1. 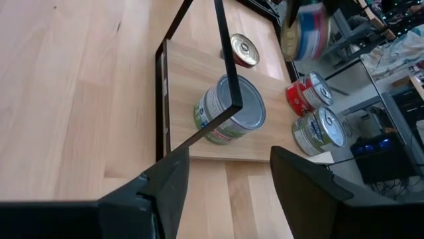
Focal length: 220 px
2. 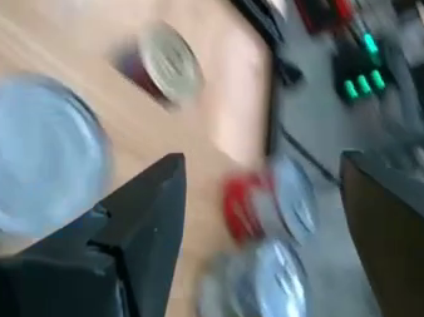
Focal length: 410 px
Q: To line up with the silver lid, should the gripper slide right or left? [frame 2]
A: left
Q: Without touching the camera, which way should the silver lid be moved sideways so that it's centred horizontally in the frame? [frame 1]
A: left
